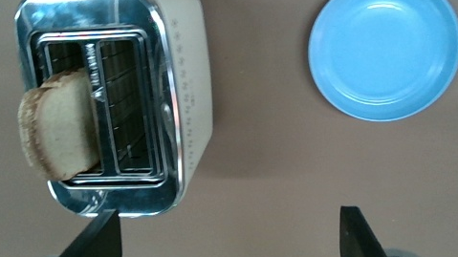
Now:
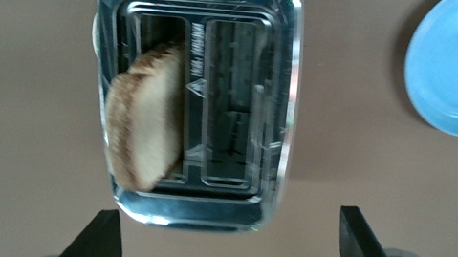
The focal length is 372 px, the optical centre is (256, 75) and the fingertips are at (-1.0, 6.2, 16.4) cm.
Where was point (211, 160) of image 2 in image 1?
[131, 156]
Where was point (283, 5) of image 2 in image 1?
[147, 22]
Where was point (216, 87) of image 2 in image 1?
[116, 93]
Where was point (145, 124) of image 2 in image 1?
[55, 126]
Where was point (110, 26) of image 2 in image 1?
[27, 55]
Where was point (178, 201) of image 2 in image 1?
[100, 190]
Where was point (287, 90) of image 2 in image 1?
[166, 88]
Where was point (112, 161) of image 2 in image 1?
[29, 156]
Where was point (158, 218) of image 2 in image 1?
[89, 208]
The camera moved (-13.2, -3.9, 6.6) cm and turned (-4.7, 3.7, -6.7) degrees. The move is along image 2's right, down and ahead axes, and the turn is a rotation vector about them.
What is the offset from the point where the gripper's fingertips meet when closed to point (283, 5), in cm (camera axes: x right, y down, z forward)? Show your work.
In image 1: (147, 22)
Lens distortion: small
Corrected for the turn = (147, 22) rotated by (4.7, -3.7, 6.7) degrees = (127, -25)
Parallax in x = 127 - 283 = -156 px
Pixels from centre = 127 - 256 = -129 px
Depth = (focal length * move right - pixels from centre * move ahead) / parallax = (372 * (-13.2) - (-129) * 6.6) / (-156) = (-4910.4 - (-851.4)) / (-156) = -4059 / (-156) = 26.0 cm
Right of the camera = (x - centre x) * depth / focal length = (283 - 256) * 26.0 / 372 = 1.9 cm
Down from the camera = (y - centre y) * depth / focal length = (5 - 75) * 26.0 / 372 = -4.9 cm
From the fingertips = (right, down, depth) - fingertips = (1.9, -4.9, 26.0) - (-1.0, 6.2, 16.4) = (2.9, -11.1, 9.6) cm
Is that point where the fingertips would close? no
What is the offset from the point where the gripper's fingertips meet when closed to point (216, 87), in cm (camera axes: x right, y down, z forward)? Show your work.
In image 1: (116, 93)
Lens distortion: small
Corrected for the turn = (116, 93) rotated by (4.7, -3.7, 6.7) degrees = (88, 44)
Parallax in x = 88 - 216 = -128 px
Pixels from centre = 88 - 256 = -168 px
Depth = (focal length * move right - pixels from centre * move ahead) / parallax = (372 * (-13.2) - (-168) * 6.6) / (-128) = (-4910.4 - (-1108.8)) / (-128) = -3801.6 / (-128) = 29.7 cm
Right of the camera = (x - centre x) * depth / focal length = (216 - 256) * 29.7 / 372 = -3.2 cm
Down from the camera = (y - centre y) * depth / focal length = (87 - 75) * 29.7 / 372 = 1.0 cm
From the fingertips = (right, down, depth) - fingertips = (-3.2, 1.0, 29.7) - (-1.0, 6.2, 16.4) = (-2.2, -5.2, 13.3) cm
Is that point where the fingertips would close? no
